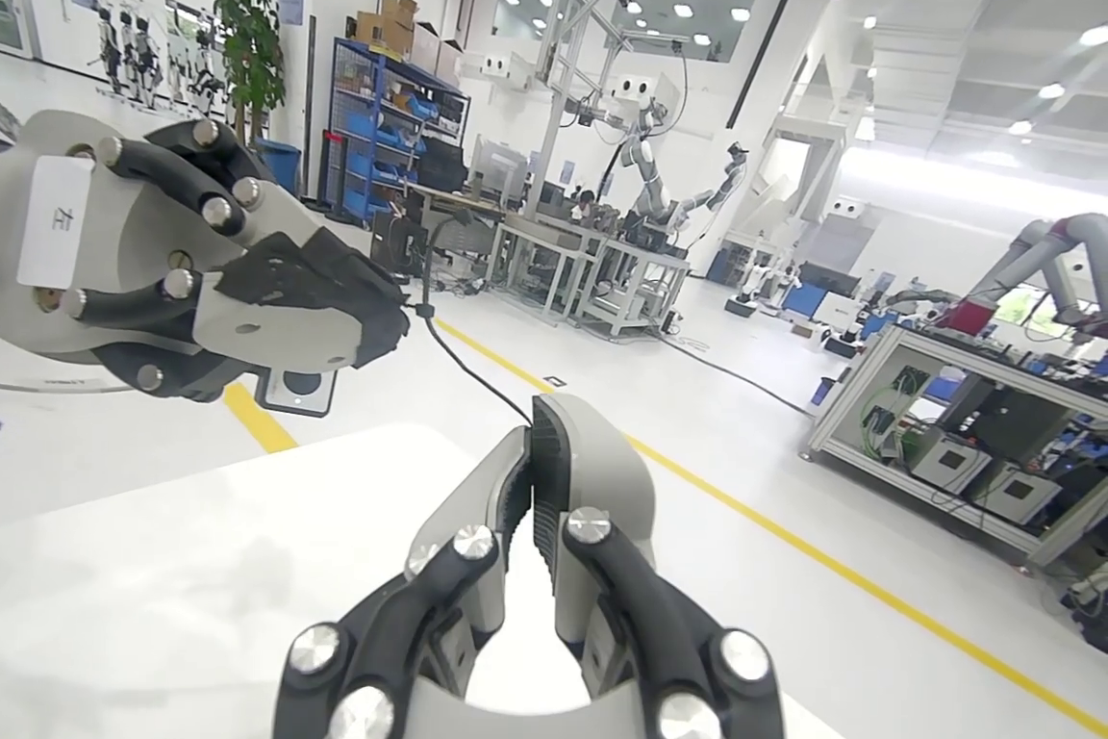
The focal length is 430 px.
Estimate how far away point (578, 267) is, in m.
3.912
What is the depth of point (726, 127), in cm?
502.3
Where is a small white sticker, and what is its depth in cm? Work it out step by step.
Location: (58, 181)
Edges: (44, 286), (65, 157)
Size in pixels = √((65 - 44)² + (286 - 157)²) = 131 px
Actual size ≈ 3.9 cm
Distance from the camera = focal length · actual size / size in pixels = 430 · 3.9 / 131 = 12.8 cm
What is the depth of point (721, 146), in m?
4.914
